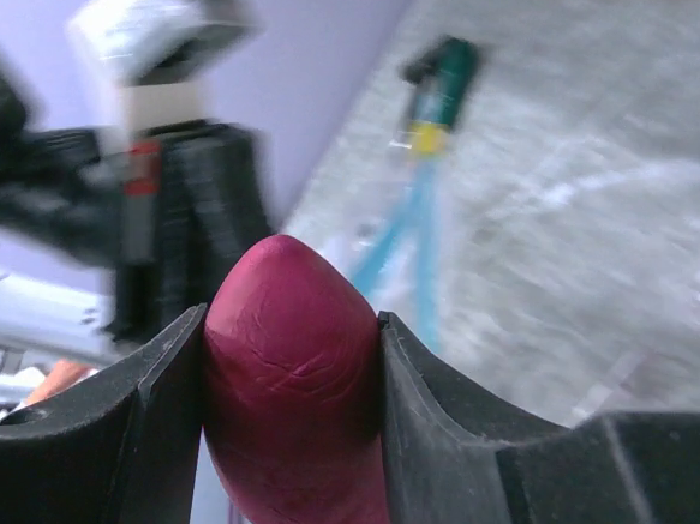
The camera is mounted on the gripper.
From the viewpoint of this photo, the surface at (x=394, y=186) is 53.6 centimetres away.
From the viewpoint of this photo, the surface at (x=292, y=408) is 11.6 centimetres away.
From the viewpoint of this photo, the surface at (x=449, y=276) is 42.1 centimetres away.
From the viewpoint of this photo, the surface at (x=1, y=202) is 22.7 centimetres away.
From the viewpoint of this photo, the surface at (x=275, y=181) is 77.7 centimetres away.
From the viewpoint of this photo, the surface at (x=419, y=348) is 11.3 centimetres away.
